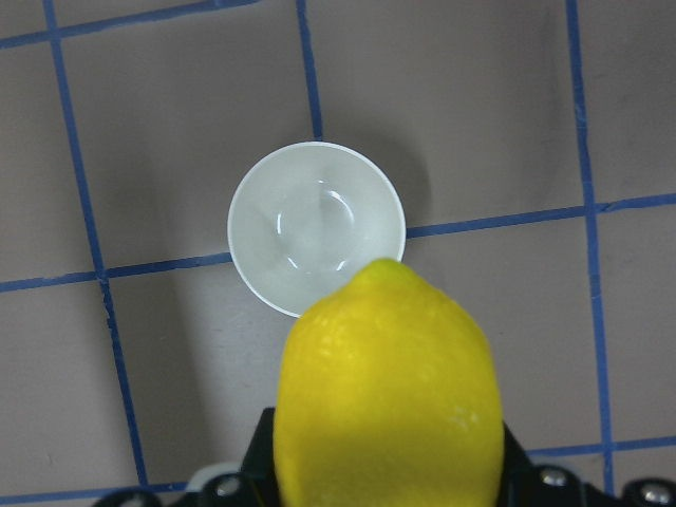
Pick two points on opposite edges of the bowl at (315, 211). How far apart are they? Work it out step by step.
Real size ≈ 14.8 cm
Edges: (234, 262), (386, 178)
Apparent size = √((386 − 234)² + (262 − 178)²) = 174 px
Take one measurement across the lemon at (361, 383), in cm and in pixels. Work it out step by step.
Real size ≈ 5.9 cm
Edges: (280, 383), (496, 383)
Apparent size = 496 − 280 = 216 px
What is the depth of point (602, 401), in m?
0.483
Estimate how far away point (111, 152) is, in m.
0.487
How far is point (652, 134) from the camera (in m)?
0.448
